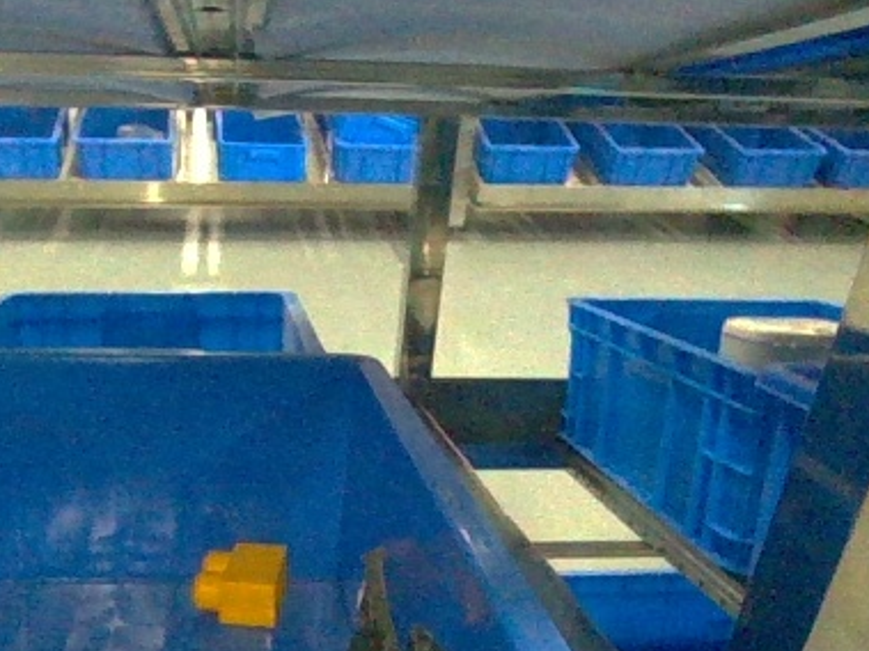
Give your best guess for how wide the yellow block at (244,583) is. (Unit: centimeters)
6.3 centimeters
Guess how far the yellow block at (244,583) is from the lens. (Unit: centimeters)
61.0 centimeters
